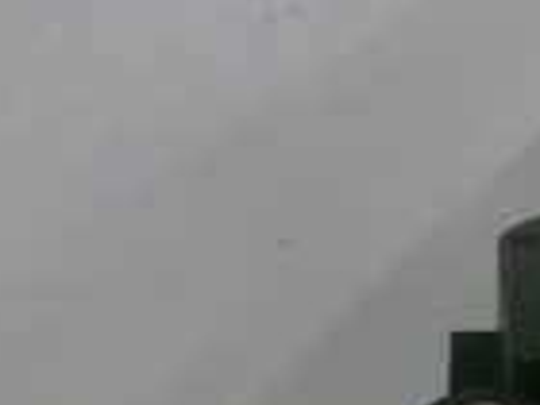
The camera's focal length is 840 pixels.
**Question:** Quick one: depth of the spot at x=437, y=136 (centimeters)? Number only.
**Answer:** 14.1

**Question:** What distance is the spot at x=244, y=167 from the camera at (centimeters)? Number only.
**Answer:** 14.6

**Question:** Give the depth of the spot at x=295, y=337 relative to the camera. Report lengths in centimeters. Number only.
**Answer:** 12.5

**Question:** camera to the spot at x=175, y=163 distance pls
Report lengths in centimeters. Number only.
**Answer:** 15.0

**Question:** Under 19 centimeters from the camera, the spot at x=160, y=314? Write 1 for yes and 0 for no.
**Answer:** 1

